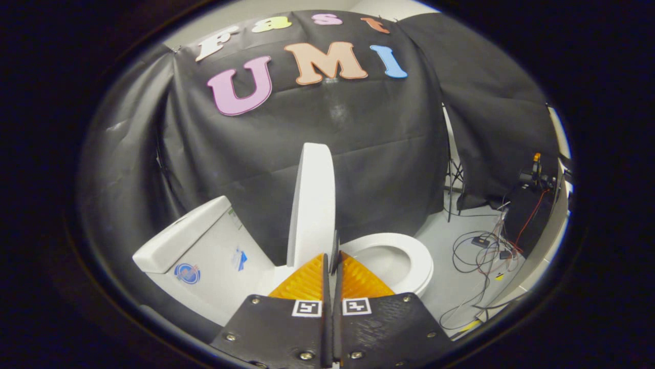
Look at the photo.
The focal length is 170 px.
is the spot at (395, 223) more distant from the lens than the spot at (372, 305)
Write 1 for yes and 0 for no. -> 1
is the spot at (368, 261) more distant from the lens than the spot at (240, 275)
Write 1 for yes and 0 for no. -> 1
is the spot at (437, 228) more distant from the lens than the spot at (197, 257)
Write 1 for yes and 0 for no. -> 1
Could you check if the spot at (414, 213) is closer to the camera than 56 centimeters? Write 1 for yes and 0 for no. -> 0
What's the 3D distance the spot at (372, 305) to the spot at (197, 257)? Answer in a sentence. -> A straight line from the spot at (372, 305) to the spot at (197, 257) would be 27.5 centimeters long.
